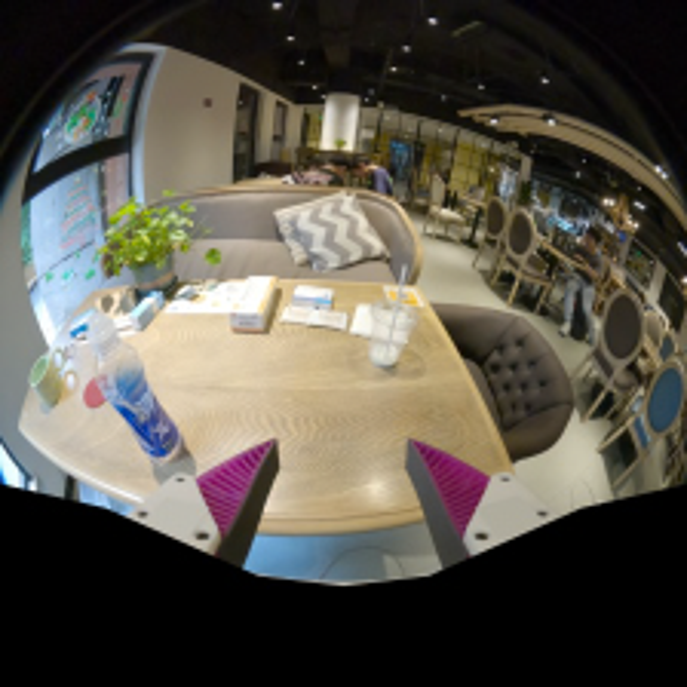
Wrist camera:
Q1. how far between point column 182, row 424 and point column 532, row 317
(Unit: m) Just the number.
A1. 3.072

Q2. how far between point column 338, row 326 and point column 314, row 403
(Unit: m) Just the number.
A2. 0.217

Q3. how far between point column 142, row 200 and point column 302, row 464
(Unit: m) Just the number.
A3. 2.160

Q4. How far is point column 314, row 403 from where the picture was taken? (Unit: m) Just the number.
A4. 0.444

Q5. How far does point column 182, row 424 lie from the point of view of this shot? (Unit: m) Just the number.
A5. 0.366

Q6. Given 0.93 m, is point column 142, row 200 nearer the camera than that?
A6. No.

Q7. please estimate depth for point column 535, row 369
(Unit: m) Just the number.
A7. 0.735

